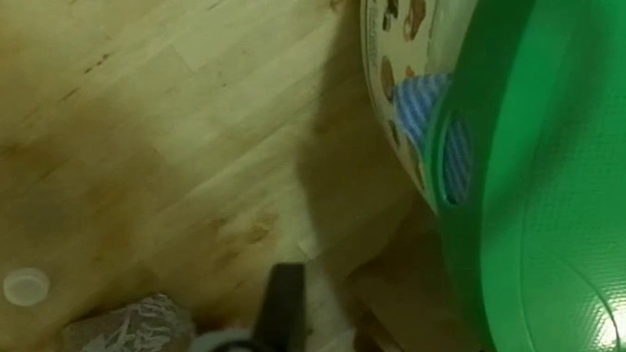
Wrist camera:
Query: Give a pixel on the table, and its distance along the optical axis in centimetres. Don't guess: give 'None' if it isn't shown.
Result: column 176, row 110, 45.2 centimetres
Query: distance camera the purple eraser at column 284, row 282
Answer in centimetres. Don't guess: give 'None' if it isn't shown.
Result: None
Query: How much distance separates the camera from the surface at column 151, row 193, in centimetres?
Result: 47.8 centimetres
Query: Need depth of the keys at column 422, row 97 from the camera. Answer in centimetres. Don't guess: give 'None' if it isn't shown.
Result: None
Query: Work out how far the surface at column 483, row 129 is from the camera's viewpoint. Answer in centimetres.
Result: 26.2 centimetres
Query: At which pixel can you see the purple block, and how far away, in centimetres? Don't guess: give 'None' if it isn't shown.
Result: None
